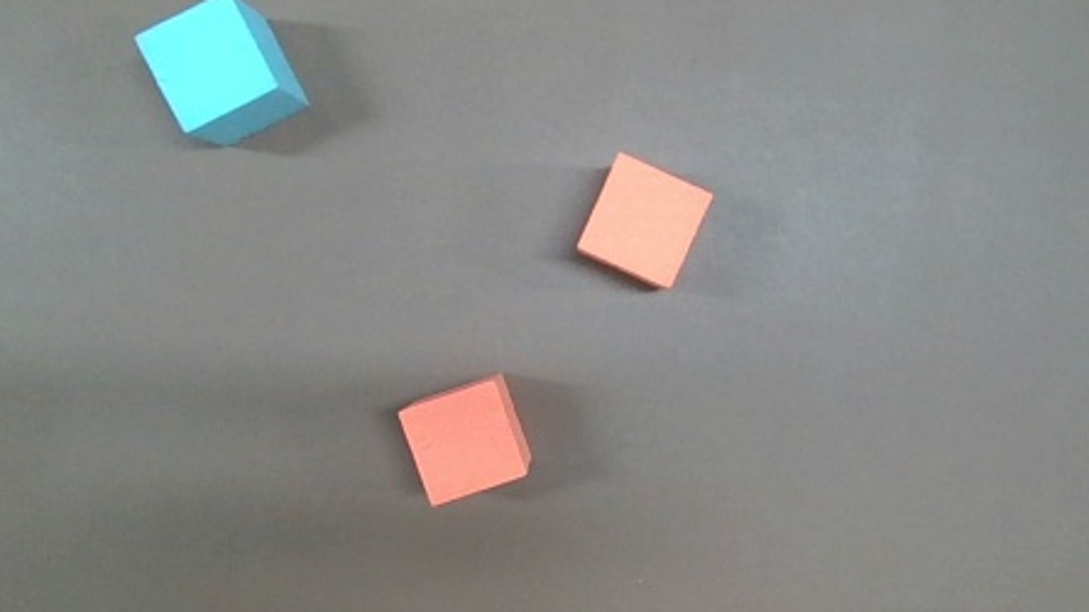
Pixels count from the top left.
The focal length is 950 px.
Looking through the camera, the sky-blue block seen at (214, 57) is about 521mm away.
Looking through the camera, the orange block seen at (649, 211) is about 538mm away.
The width of the orange block seen at (649, 211) is 58mm.
